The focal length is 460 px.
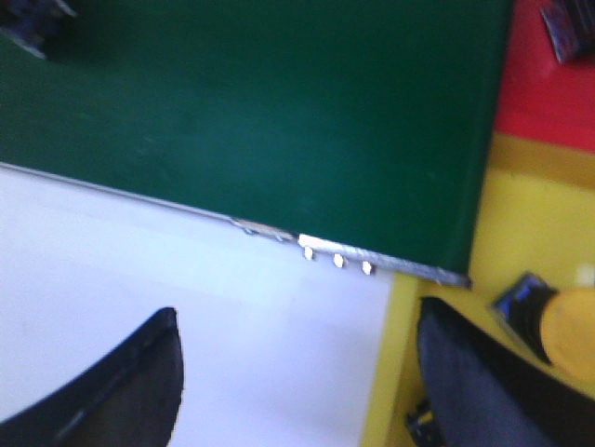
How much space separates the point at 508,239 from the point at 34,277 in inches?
11.55

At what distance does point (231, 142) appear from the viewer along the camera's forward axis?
22.0 cm

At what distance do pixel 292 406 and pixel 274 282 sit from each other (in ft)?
0.24

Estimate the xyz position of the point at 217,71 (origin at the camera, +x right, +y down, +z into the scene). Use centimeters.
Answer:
(-3.8, -6.9, 22.3)

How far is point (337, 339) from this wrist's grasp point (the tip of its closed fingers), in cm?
16.8

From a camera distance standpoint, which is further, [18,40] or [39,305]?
[39,305]

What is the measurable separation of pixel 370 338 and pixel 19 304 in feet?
0.73

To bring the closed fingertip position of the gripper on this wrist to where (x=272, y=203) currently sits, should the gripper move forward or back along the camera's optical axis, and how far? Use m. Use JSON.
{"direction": "forward", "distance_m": 0.099}

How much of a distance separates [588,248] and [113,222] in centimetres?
28.6

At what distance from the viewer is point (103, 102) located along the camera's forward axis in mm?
226

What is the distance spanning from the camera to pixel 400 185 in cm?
21.1

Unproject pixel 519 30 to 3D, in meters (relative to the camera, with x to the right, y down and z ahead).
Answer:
(0.137, -0.111, 0.281)

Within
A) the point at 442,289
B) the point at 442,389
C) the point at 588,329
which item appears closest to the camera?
the point at 442,389

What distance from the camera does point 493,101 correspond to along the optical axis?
21.2cm

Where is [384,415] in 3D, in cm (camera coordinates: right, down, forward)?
(4.8, 10.7, 24.3)

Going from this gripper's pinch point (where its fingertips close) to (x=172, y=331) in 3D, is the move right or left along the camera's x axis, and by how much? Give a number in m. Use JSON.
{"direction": "left", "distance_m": 0.030}

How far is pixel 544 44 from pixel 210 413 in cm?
30.1

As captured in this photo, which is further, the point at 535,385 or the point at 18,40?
the point at 18,40

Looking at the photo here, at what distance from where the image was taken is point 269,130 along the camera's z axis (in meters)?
0.22

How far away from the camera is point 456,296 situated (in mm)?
270

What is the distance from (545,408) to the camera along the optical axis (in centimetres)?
6.7

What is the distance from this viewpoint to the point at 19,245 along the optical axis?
0.30 metres

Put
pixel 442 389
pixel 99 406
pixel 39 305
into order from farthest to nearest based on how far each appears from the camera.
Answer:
pixel 39 305 → pixel 442 389 → pixel 99 406

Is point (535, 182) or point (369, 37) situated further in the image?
point (535, 182)

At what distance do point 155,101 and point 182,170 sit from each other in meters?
0.04

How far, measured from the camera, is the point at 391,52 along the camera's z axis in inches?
8.52

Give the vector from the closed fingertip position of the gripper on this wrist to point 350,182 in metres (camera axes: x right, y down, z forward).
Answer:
(0.023, -0.046, 0.097)
